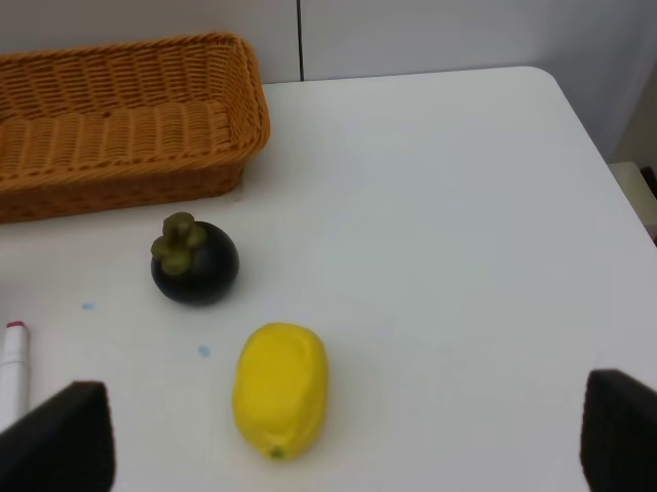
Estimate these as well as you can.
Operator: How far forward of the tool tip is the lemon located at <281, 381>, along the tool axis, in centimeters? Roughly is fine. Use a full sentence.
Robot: The approach-axis offset between the TCP and the lemon located at <281, 381> is 21 centimeters.
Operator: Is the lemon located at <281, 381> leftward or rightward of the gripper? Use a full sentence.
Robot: The side of the gripper that the lemon located at <281, 381> is on is the left.
